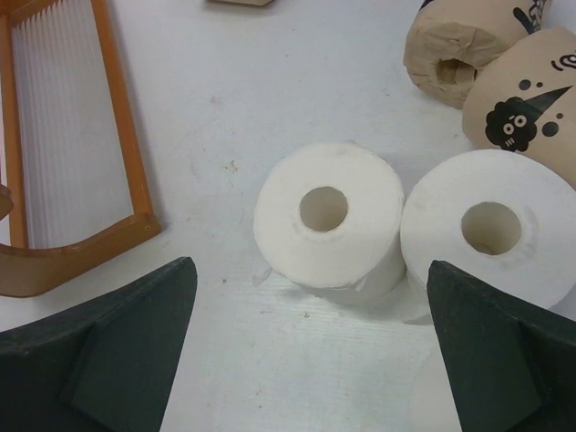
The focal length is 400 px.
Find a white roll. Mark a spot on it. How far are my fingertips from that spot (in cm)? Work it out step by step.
Where the fingertips would meet: at (310, 266), depth ≈ 14.9 cm
White roll: at (331, 200), depth ≈ 29.0 cm
Forward = object depth - fingertip depth = 29.0 - 14.9 = 14.1 cm
Right of the fingertips ≈ 1.2 cm
Down from the fingertips ≈ -3.1 cm
Distance = sqrt(forward^2 + right^2 + down^2) = sqrt(14.1^2 + 1.2^2 + (-3.1)^2) = 14.5 cm
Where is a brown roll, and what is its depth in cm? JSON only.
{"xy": [556, 108], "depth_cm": 26.0}
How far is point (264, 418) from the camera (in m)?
0.344
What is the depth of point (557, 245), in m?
0.233
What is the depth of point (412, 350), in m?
0.330
